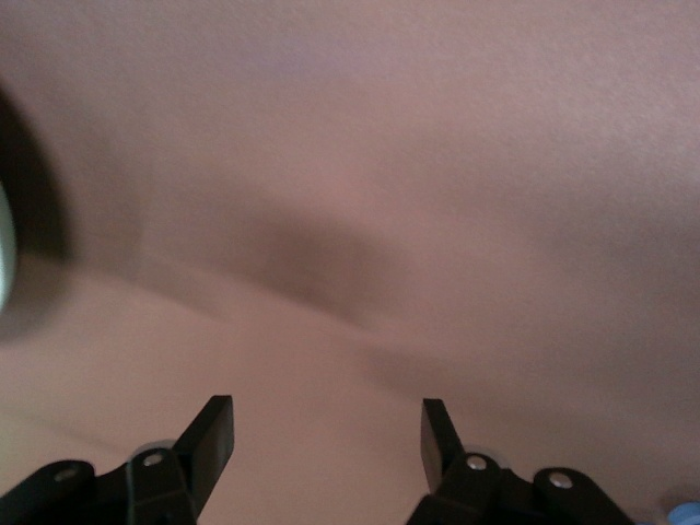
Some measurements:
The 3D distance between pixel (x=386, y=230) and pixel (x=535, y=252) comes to 0.07m.
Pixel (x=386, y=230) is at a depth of 0.19m.
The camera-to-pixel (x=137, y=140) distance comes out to 0.19m.
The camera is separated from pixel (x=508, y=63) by 0.16m.
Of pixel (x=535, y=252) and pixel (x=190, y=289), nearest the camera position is pixel (x=535, y=252).
